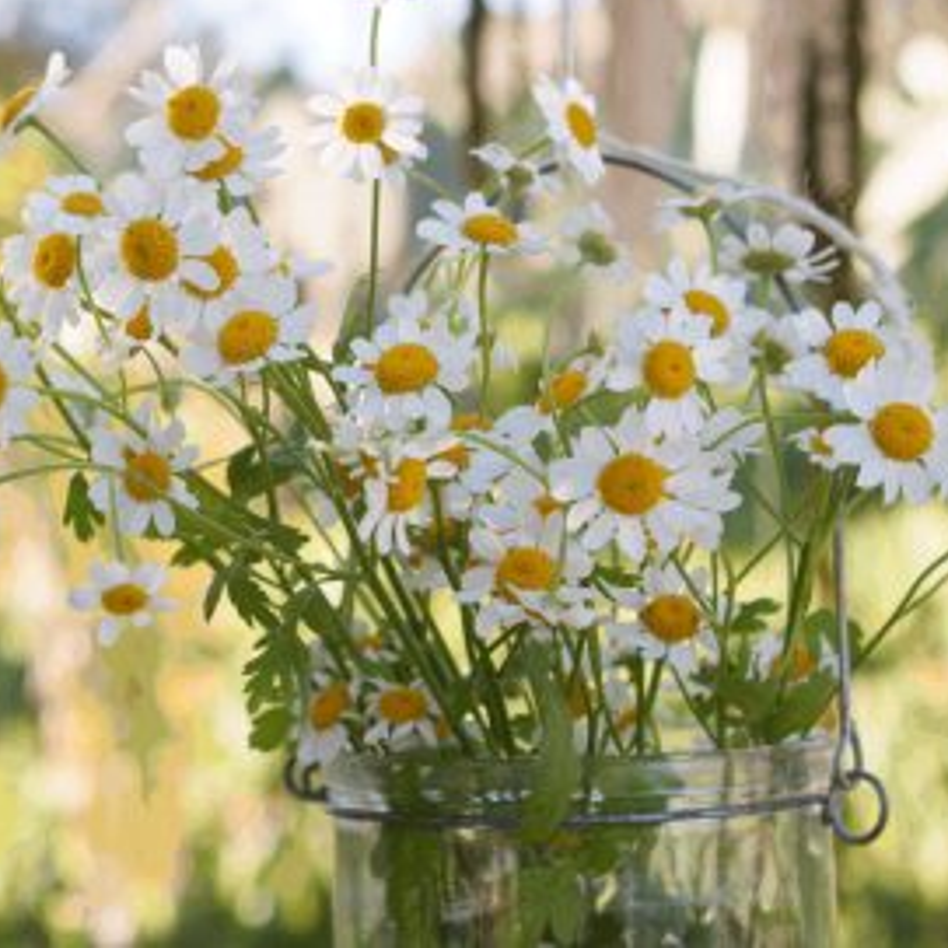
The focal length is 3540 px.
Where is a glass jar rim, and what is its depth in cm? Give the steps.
Position in the image: (596, 792)
Edge pixels: (327, 792), (830, 778)
Size in pixels = √((830 - 327)² + (792 - 778)²) = 503 px
Physical size ≈ 9.4 cm
Depth = focal length · physical size / size in pixels = 3540 · 9.4 / 503 = 66.2 cm
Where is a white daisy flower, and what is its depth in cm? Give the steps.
Position in the image: (641, 487)
Edge pixels: (554, 474), (732, 505)
Size in pixels = √((732 - 554)² + (505 - 474)²) = 181 px
Physical size ≈ 3.3 cm
Depth = focal length · physical size / size in pixels = 3540 · 3.3 / 181 = 64.5 cm
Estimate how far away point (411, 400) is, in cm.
64.5
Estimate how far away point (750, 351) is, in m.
0.683
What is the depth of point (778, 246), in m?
0.705
